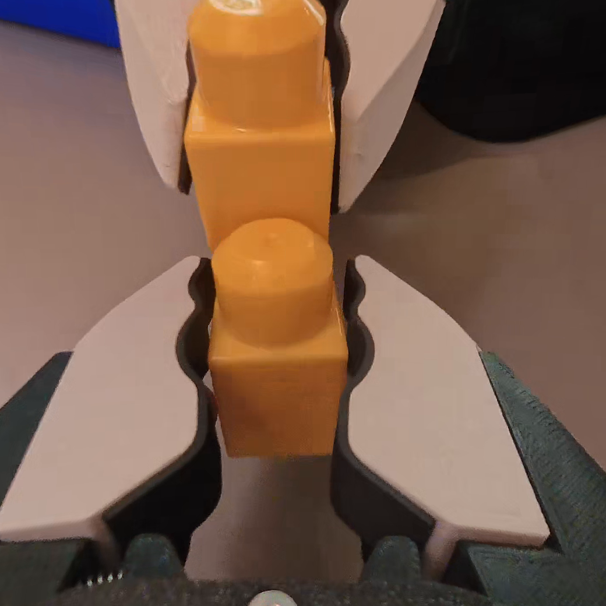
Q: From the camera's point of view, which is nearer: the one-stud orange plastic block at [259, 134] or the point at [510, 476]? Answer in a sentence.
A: Looking at the one-stud orange plastic block at [259, 134] and the point at [510, 476], what sits nearer the lens is the point at [510, 476].
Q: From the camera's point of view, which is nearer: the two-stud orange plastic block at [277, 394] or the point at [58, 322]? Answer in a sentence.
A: Looking at the two-stud orange plastic block at [277, 394] and the point at [58, 322], what sits nearer the lens is the two-stud orange plastic block at [277, 394].
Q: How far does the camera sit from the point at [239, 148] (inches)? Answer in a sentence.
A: The point at [239, 148] lies at roughly 3.8 in from the camera.
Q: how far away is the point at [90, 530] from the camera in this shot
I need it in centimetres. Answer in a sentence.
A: The distance between the lens and the point at [90, 530] is 6.0 cm.
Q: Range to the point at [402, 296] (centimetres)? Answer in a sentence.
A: Relative to the camera, the point at [402, 296] sits at a depth of 11.1 cm.
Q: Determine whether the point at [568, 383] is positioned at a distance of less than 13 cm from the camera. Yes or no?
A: No
